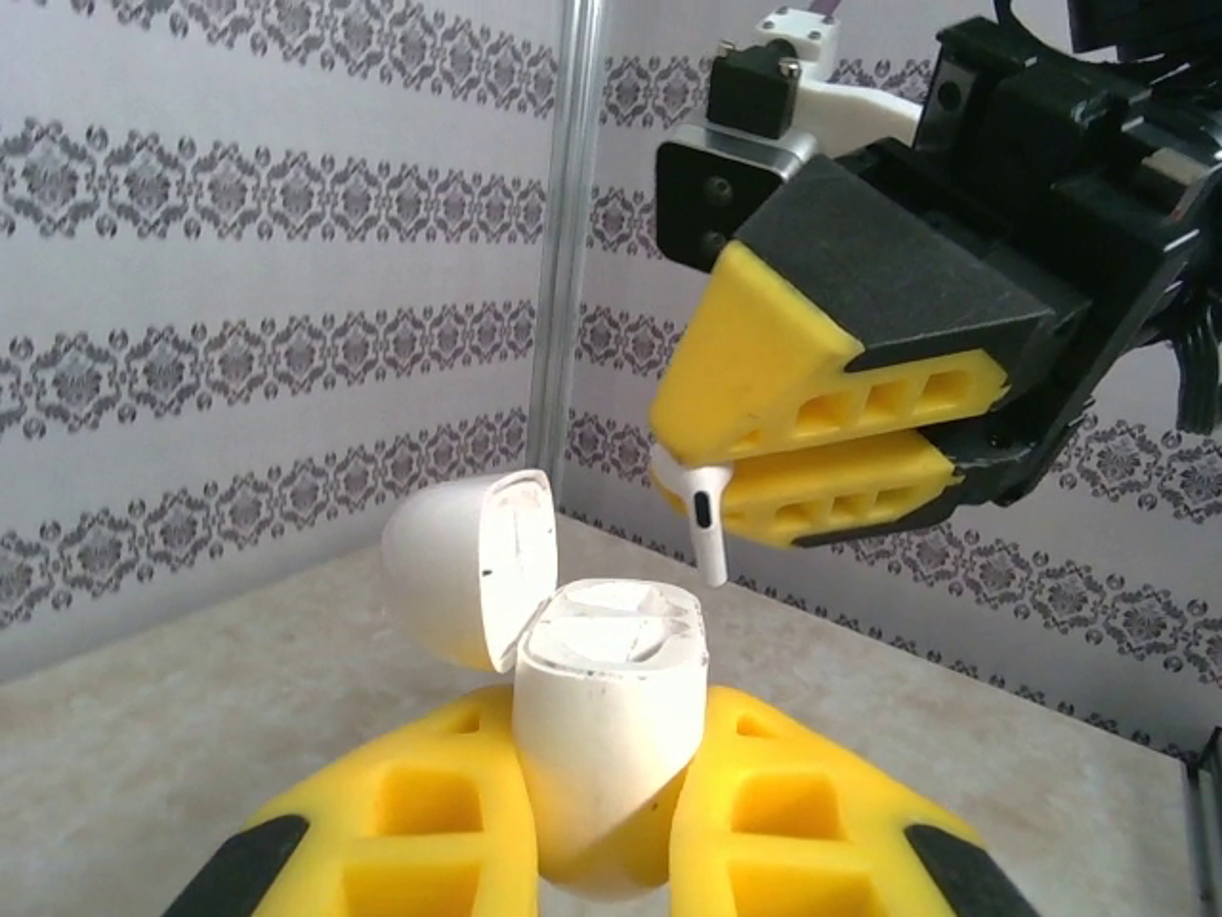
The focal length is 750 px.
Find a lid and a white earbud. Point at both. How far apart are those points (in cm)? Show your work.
Lid: pixel (468, 545), depth ≈ 7.5 cm
White earbud: pixel (697, 486), depth ≈ 14.5 cm
Difference across the image ≈ 3.2 cm
Depth difference = 14.5 - 7.5 = 7.0 cm
Straight-line distance = √(difference across the image² + depth difference²) = √(3.2² + 7.0²) = 7.7 cm
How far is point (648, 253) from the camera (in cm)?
84.6
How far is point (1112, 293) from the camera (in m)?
0.13
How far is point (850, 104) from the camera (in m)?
0.19
